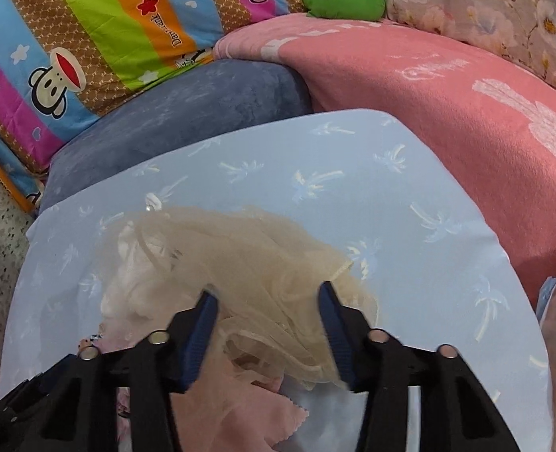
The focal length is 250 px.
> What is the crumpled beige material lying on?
It is lying on the pale blue-grey surface with the light leafy pattern.
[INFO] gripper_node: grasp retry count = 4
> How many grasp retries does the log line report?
The log line reports 4 grasp retries.
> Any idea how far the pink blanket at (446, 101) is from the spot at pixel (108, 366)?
~40.5 cm.
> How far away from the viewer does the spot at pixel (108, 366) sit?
~6.0 cm.
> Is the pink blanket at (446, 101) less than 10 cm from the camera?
No.
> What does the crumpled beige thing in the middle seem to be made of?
Thin, sheer fabric
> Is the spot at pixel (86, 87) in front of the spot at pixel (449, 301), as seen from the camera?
No.
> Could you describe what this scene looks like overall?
A black gripper reaches in from the bottom of the view towards some crumpled, sheer beige and pinkish fabric. The fabric lies on a pale blue-grey surface with a light leafy pattern. Behind it are a dark grey-blue cushioned edge, a colourful cartoon-print cloth and a coral-pink cover with pale flowers.
